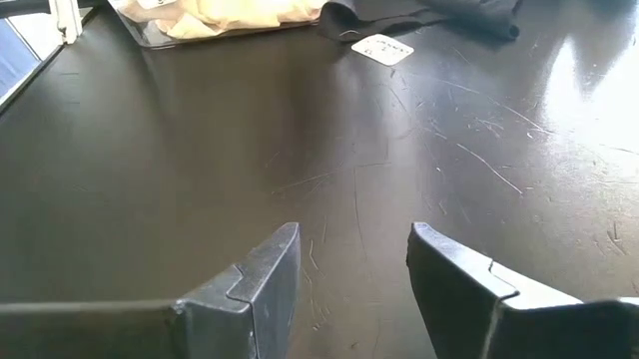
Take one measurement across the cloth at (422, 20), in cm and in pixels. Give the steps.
Real span ≈ 17.2 cm
Endpoints: (319, 20), (513, 20)
Span in pixels = 513 - 319 = 194 px
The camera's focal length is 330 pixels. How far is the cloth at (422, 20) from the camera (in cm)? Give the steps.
Depth = focal length × real span / span in pixels = 330 × 17.2 / 194 = 29.3 cm
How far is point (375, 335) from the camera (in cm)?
14.5
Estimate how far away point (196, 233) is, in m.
0.188
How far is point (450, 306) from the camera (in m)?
0.075
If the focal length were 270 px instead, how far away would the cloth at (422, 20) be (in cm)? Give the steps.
Depth = focal length × real span / span in pixels = 270 × 17.2 / 194 = 23.9 cm
